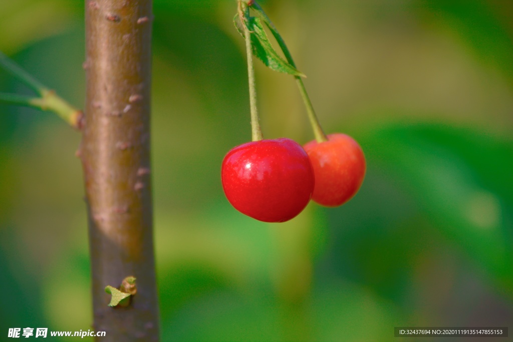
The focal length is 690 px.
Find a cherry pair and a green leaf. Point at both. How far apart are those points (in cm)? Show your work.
Cherry pair: pixel (292, 175), depth ≈ 15.8 cm
Green leaf: pixel (264, 46), depth ≈ 15.3 cm
Difference in the image plane ≈ 2.9 cm
Depth difference = 15.8 - 15.3 = 0.5 cm
Distance = √(difference in the image plane² + depth difference²) = √(2.9² + 0.5²) = 2.9 cm
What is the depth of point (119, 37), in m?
0.165
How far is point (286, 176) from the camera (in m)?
0.157
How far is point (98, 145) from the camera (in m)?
0.172
